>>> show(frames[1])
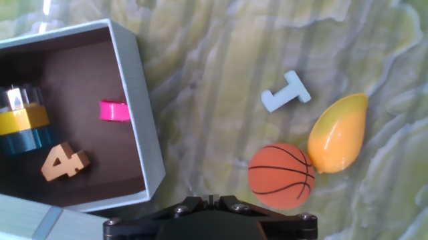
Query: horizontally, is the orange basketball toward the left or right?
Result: right
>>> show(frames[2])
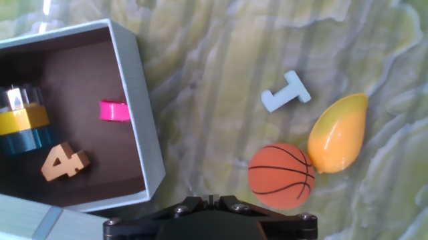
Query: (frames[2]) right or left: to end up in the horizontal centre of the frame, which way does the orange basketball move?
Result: left
